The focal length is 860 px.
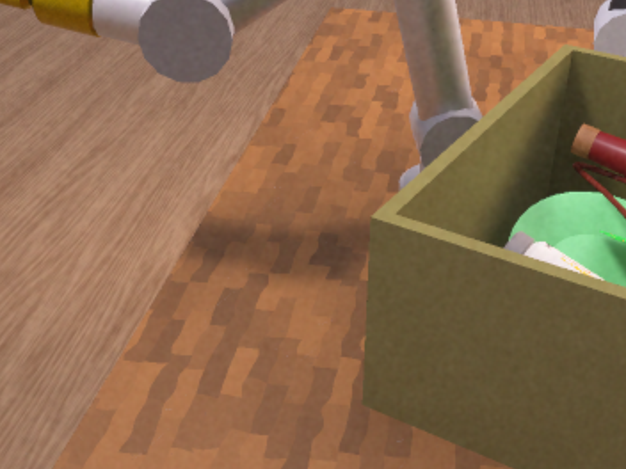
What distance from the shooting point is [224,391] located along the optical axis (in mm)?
675

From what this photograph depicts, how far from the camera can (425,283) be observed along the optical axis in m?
0.57

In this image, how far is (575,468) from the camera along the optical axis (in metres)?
0.57

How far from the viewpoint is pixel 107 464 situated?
0.61 meters

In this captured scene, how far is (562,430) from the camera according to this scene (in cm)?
56.4

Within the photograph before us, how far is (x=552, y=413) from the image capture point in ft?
1.84

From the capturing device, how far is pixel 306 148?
103.3 centimetres

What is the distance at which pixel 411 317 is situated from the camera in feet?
1.94

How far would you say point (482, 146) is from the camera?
2.265 feet
